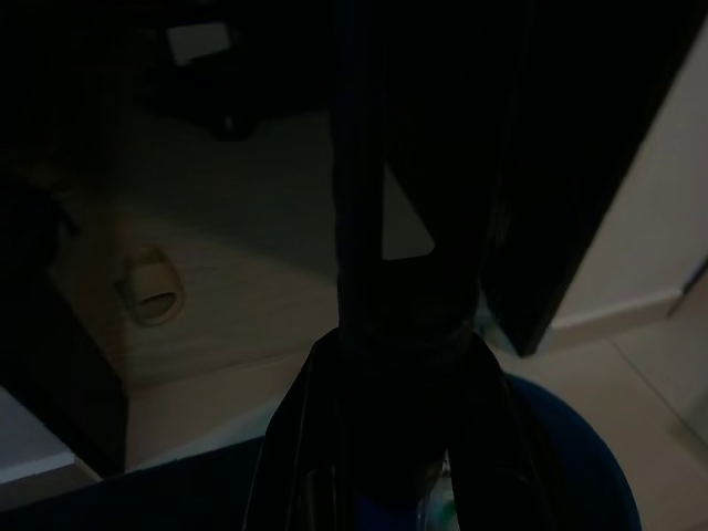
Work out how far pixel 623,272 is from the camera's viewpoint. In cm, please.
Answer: It's roughly 77.4 cm from the lens.
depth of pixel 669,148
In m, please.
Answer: 0.583 m or so.
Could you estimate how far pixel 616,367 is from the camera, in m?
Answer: It's 0.834 m away.
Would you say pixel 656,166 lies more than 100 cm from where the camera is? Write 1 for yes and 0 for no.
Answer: 0
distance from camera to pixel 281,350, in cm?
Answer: Estimated at 85.8 cm.
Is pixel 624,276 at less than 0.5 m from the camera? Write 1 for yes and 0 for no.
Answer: 0
